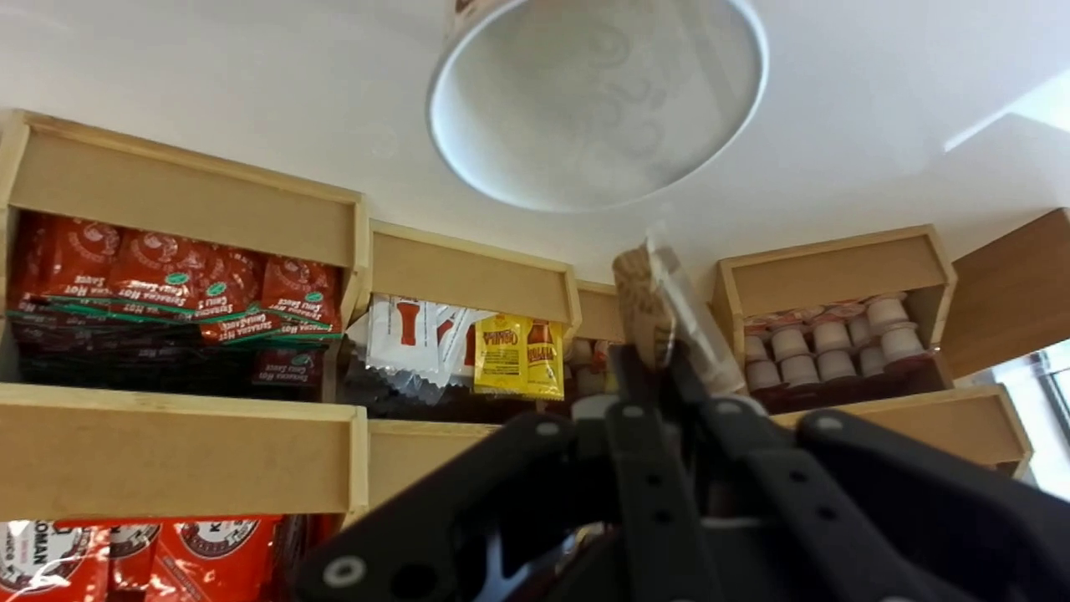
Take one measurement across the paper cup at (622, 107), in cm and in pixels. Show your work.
Real size ≈ 8.9 cm
Edge pixels: (426, 107), (757, 107)
Apparent size = 757 - 426 = 331 px
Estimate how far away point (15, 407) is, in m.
0.244
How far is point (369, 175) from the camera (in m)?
0.355
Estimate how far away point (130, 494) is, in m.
0.253
